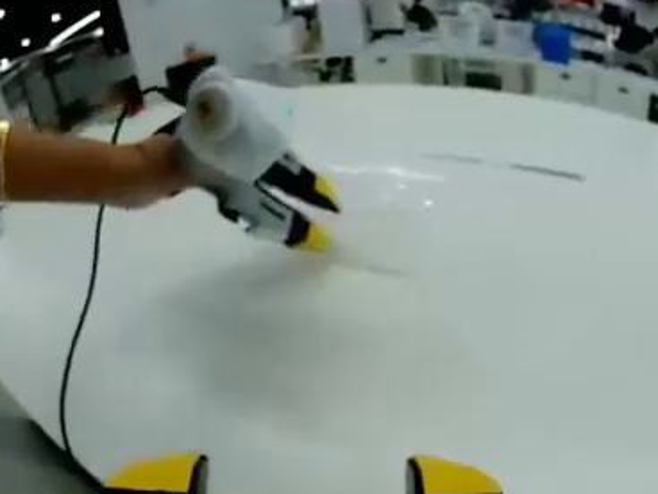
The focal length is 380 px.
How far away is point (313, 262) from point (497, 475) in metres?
0.258

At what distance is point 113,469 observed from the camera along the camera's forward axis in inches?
7.72

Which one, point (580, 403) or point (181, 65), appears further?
point (181, 65)

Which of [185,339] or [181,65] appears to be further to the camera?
[181,65]

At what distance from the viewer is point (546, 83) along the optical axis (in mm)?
1915

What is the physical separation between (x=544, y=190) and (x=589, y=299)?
22.2 cm

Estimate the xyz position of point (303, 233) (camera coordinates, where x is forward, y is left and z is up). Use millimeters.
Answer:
(335, 23, 12)

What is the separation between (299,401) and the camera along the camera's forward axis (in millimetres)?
243

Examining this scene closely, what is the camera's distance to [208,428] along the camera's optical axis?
0.745 feet

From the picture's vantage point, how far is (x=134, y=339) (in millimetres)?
306

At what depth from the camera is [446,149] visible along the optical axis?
0.603 meters

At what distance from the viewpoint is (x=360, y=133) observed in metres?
0.715

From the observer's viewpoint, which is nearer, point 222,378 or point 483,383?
point 483,383

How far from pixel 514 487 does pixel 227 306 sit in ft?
0.896

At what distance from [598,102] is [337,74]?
2.078m

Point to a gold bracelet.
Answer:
(0,158)

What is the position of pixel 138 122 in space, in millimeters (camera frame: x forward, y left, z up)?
(1270, 719, 493)

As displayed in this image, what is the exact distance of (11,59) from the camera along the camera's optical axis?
11.943 ft
